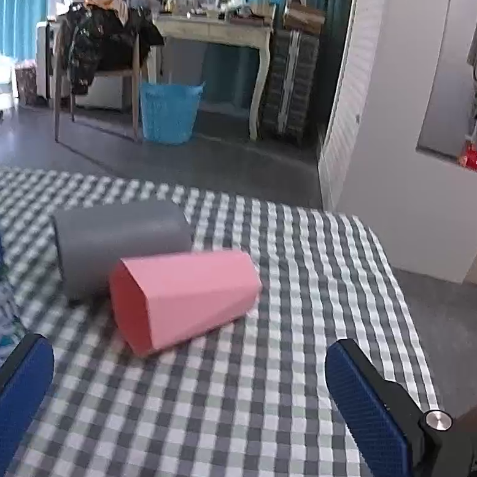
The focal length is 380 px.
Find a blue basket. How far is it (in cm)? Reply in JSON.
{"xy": [170, 112], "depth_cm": 196.9}
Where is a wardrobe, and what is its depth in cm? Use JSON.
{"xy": [376, 38], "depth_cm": 94.0}
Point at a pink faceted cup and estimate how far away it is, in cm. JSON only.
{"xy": [185, 299], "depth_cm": 23.7}
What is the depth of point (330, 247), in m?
0.397
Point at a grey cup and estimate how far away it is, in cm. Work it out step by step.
Pixel: (121, 244)
Edge pixels: (58, 258), (191, 238)
Size in the image = √((191 - 58)² + (258 - 238)²) = 134 px
True size ≈ 10.4 cm
Depth = focal length · true size / size in the image = 380 · 10.4 / 134 = 29.5 cm
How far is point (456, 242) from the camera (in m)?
1.124
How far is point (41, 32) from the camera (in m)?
2.348
